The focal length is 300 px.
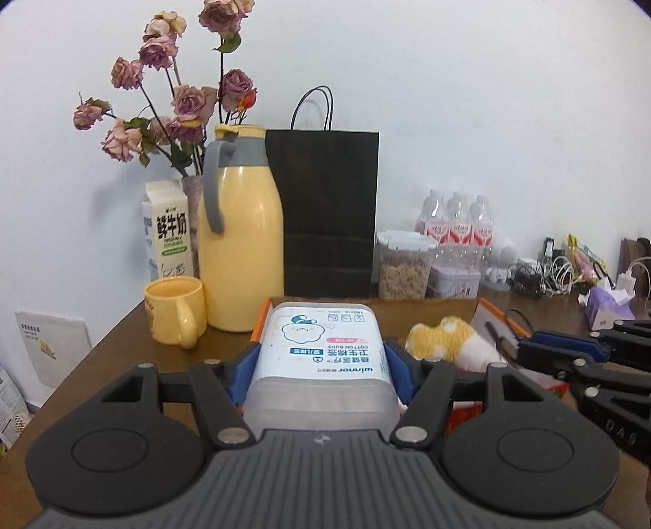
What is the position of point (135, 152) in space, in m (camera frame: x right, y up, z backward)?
(-0.328, 0.207, -0.426)

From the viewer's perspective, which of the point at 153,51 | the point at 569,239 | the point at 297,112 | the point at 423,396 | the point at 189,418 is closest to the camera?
the point at 423,396

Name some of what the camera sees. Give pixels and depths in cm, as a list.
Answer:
- black bag (330, 211): 56.1 cm
- yellow mug (175, 311): 38.3 cm
- milk carton (167, 231): 48.5 cm
- counter (121, 354): 36.2 cm
- cardboard box (494, 320): 38.6 cm
- yellow jug (242, 240): 42.2 cm

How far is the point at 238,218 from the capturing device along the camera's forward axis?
411 mm

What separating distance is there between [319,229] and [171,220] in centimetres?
27.5

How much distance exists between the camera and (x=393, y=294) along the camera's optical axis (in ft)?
1.96

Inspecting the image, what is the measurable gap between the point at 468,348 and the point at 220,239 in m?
0.36

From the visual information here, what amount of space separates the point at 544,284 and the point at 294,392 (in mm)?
842

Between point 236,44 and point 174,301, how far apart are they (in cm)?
37.9

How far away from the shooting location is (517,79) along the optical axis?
578 mm

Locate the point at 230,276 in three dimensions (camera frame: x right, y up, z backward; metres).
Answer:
(-0.138, -0.007, -0.432)

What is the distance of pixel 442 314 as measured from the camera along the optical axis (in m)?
0.43

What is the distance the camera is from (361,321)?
14.5 centimetres

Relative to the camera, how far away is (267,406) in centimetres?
9.8

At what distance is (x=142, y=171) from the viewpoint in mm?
610

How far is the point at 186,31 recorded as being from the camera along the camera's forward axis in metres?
0.51

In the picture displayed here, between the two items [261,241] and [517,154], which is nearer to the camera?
[261,241]

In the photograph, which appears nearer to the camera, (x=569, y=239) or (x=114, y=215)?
(x=114, y=215)
